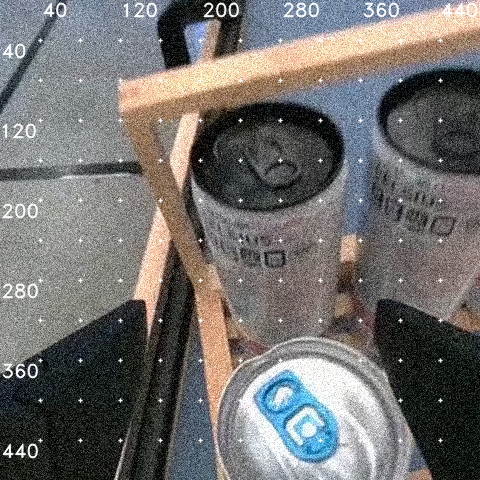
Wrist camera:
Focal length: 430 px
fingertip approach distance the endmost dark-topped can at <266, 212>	0.04 metres
